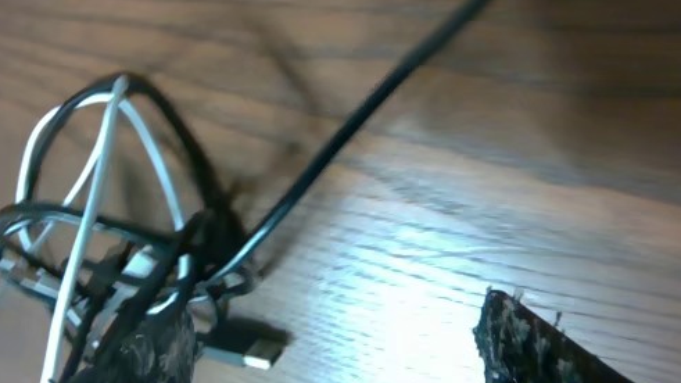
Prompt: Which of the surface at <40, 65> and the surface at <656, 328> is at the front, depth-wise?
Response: surface at <656, 328>

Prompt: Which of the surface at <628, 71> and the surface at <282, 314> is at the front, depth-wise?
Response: surface at <628, 71>

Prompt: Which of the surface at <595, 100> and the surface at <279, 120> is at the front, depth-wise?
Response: surface at <595, 100>

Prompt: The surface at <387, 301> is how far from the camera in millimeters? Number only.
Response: 167

